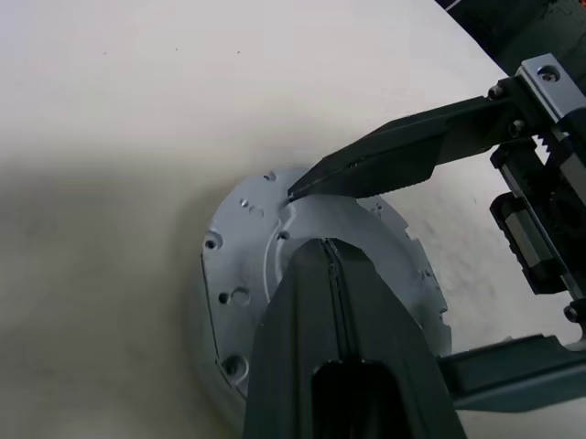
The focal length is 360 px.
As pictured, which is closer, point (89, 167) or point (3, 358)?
point (3, 358)

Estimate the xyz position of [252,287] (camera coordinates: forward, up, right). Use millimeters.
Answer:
(103, -19, -12)

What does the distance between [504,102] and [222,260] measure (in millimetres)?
105

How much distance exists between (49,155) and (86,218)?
2.9 cm

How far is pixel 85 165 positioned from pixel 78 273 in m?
0.043

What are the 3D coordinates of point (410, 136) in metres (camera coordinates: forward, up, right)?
(0.115, 0.027, 0.038)

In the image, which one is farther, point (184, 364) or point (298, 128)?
point (298, 128)

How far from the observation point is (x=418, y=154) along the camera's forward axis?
12.1 cm

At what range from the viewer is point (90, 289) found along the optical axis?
0.358 feet

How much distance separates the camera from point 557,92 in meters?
0.109

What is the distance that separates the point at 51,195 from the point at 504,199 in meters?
0.160

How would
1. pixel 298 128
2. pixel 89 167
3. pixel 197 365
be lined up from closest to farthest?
pixel 197 365, pixel 89 167, pixel 298 128

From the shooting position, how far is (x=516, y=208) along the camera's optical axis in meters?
0.128

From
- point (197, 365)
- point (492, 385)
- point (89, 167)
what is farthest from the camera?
point (89, 167)

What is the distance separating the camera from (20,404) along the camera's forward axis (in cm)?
8.8

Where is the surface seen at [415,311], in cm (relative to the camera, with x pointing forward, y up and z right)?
(12.8, -3.2, 4.4)

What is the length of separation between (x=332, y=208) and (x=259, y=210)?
1.10 inches

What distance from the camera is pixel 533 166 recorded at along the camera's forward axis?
0.408 feet

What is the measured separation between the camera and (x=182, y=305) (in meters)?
0.118

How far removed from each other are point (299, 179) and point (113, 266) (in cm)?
6.8

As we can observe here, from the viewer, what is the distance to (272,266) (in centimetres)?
10.9

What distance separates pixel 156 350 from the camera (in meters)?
0.107
